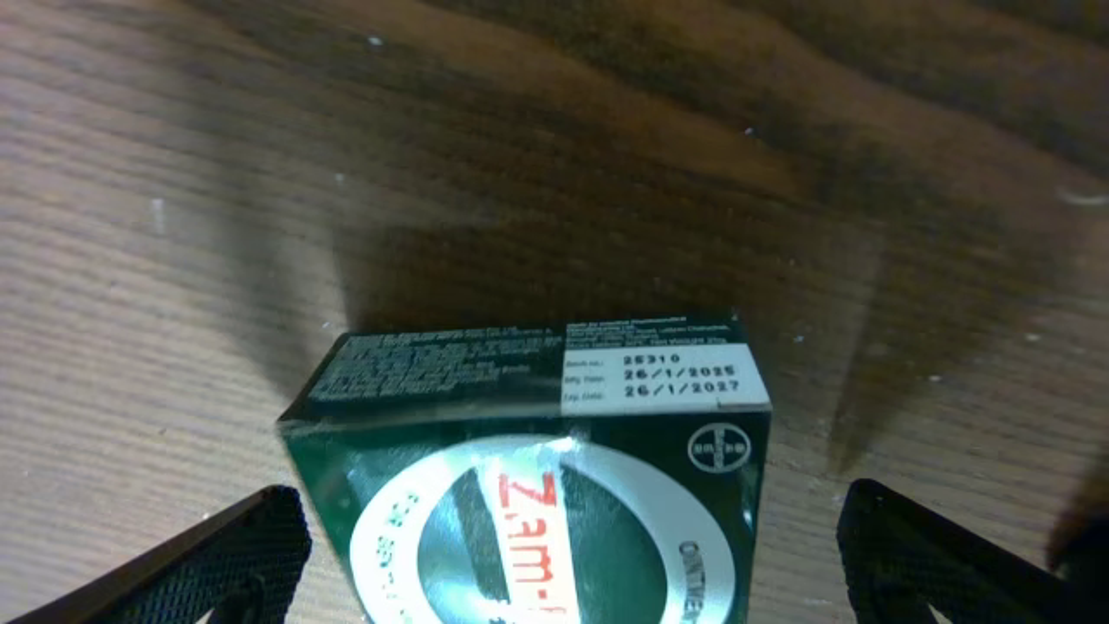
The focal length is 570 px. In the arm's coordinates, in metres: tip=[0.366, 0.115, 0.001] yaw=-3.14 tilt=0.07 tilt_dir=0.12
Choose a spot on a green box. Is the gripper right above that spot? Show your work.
Green box: at (529, 460)
Where the gripper would land: (553, 512)
Error right in the picture ≈ -0.003 m
Error up in the picture ≈ 0.025 m
Picture right, in the arm's axes = (cos(yaw), sin(yaw)) = (cos(-3.14), sin(-3.14)) = (-1.000, -0.002)
Picture up, in the arm's axes = (-sin(yaw), cos(yaw)) = (0.002, -1.000)
Move = error right · picture right + error up · picture up = -0.003 · (-1.000, -0.002) + 0.025 · (0.002, -1.000) = (0.003, -0.025) m
Goal = tip + move = (0.366, 0.115) + (0.003, -0.025) = (0.369, 0.090) m
Distance to move = √(0.003² + (-0.025)²) = 0.025 m
Lined up (within 0.02 m)? 0.025 ≥ 0.02, so no
